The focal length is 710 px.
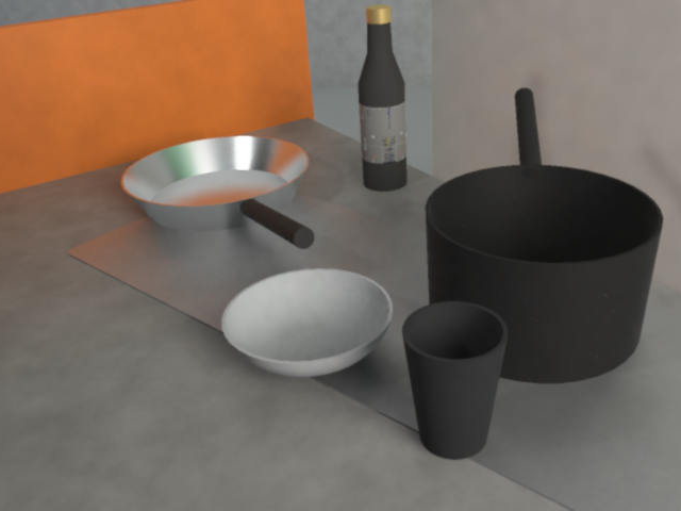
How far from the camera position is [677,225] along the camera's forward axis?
100.1 cm

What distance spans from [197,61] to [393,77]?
369mm

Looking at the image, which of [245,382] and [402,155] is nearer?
[245,382]

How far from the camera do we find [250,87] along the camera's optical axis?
117.0 cm

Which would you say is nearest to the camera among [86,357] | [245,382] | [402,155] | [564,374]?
[564,374]

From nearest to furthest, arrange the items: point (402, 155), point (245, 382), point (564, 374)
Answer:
point (564, 374), point (245, 382), point (402, 155)

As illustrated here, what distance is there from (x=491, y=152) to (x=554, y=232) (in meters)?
0.606

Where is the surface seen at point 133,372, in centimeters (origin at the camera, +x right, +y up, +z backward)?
(-18.3, -10.3, -64.1)

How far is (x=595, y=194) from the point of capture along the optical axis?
0.675 meters

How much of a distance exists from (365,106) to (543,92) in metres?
0.390

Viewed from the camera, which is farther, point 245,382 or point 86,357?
point 86,357

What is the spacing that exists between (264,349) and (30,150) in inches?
22.89

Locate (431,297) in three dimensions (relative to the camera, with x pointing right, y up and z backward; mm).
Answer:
(82, -38, -638)

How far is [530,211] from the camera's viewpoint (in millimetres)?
716

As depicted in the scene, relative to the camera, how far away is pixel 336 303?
0.686 m

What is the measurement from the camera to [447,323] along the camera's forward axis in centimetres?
52.7

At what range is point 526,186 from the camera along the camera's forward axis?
0.704 meters

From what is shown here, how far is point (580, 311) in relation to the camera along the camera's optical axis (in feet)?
1.787

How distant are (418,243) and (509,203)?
0.133 metres

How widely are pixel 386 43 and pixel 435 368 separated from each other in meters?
0.526

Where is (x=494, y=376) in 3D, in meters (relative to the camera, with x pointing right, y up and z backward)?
(0.105, -0.082, -0.481)

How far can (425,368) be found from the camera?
18.68 inches
